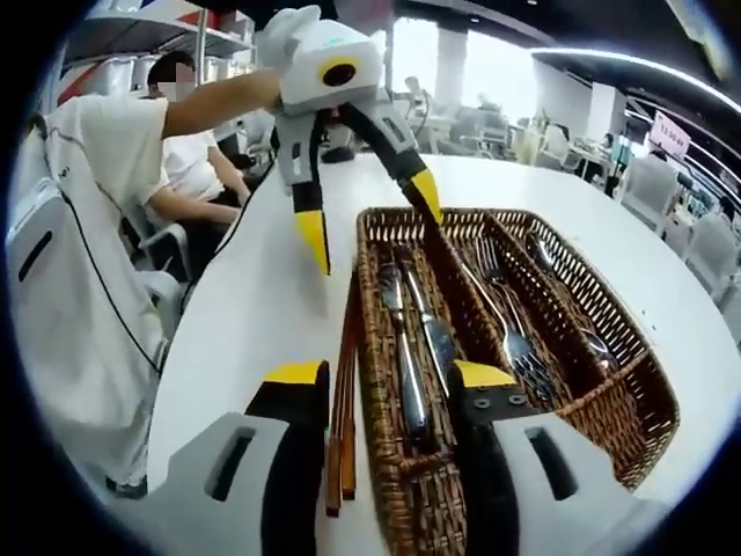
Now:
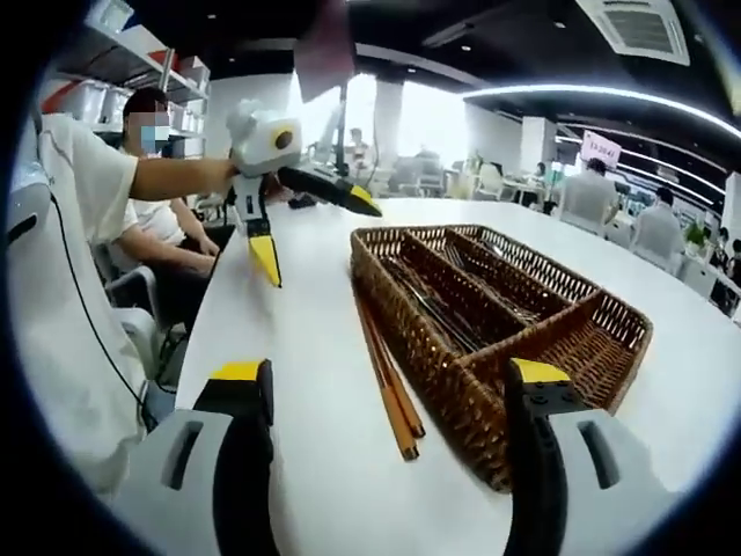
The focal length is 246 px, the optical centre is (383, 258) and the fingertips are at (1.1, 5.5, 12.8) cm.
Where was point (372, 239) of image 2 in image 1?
[388, 220]
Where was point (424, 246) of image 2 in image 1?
[447, 242]
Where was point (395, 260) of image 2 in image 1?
[414, 247]
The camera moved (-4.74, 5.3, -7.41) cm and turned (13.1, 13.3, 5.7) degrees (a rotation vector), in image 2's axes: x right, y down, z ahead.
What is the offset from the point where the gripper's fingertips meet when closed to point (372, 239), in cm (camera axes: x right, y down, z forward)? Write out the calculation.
Match in image 1: (388, 220)
Lens distortion: small
Corrected for the turn = (388, 220) rotated by (-13.1, -13.3, -5.7) degrees = (329, 279)
Parallax in x = 329 - 372 = -43 px
Pixels from centre = 329 - 383 = -54 px
Depth = (focal length × move right - pixels from centre × move ahead) / parallax = (246 × (-4.74) - (-54) × (-7.41)) / (-43) = (-1166.04 - 400.14) / (-43) = -1566.18 / (-43) = 36.4 cm
Right of the camera = (x - centre x) × depth / focal length = (372 - 383) × 36.4 / 246 = -1.6 cm
Down from the camera = (y - centre y) × depth / focal length = (239 - 258) × 36.4 / 246 = -2.8 cm
From the fingertips = (right, down, depth) - fingertips = (-1.6, -2.8, 36.4) - (1.1, 5.5, 12.8) = (-2.7, -8.3, 23.6) cm
Between the fingers? no
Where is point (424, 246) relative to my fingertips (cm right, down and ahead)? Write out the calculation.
Match in image 1: (447, 242)
Lens distortion: small
Corrected for the turn = (447, 242) rotated by (-13.1, -13.3, -5.7) degrees = (390, 295)
Parallax in y = 295 - 246 = 49 px
Pixels from centre = 295 - 258 = 37 px
Depth = (focal length × move down - pixels from centre × move ahead) / parallax = (246 × 5.3 - 37 × (-7.41)) / 49 = (1303.8 - (-274.17)) / 49 = 1577.97 / 49 = 32.2 cm
Right of the camera ≈ 5.4 cm
Down from the camera ≈ -1.7 cm
From the fingertips = (right, down, depth) - fingertips = (5.4, -1.7, 32.2) - (1.1, 5.5, 12.8) = (4.3, -7.2, 19.4) cm
Between the fingers? no
